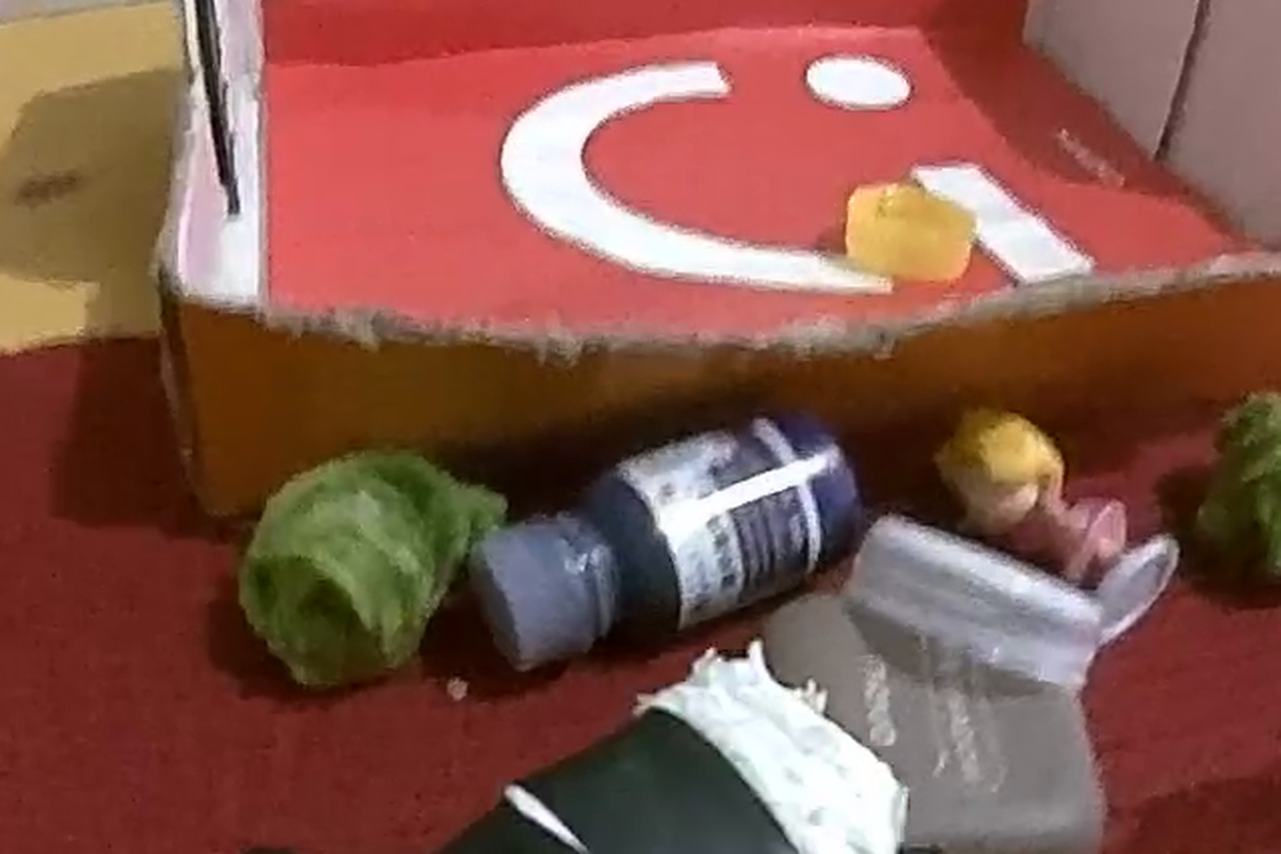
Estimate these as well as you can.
Query: How wide do my fingers need to spread to hold the dark blue bottle? Reply in plain English.
Result: The dark blue bottle has a width of 2.7cm.
Query: What's the distance from my viewpoint to the green fuzzy ball seen at column 1273, row 518? Reply in plain English.
Result: From the viewpoint of this photo, the green fuzzy ball seen at column 1273, row 518 is 19.5cm away.
Query: Please tell me the depth of the orange cardboard box as seen from the camera. Reply in plain English.
Result: The orange cardboard box has a depth from the camera of 35.8cm.
Query: Sanity check: how long is the dark blue bottle really? Reply in plain English.
Result: The true length of the dark blue bottle, not its pixel size, is 6.2cm.
Query: Which has the larger distance to the camera, the dark blue bottle or the grey pouch seen at column 995, row 762? Reply in plain English.
Result: Checking the dark blue bottle against the grey pouch seen at column 995, row 762, the farther from the camera turns out to be the dark blue bottle.
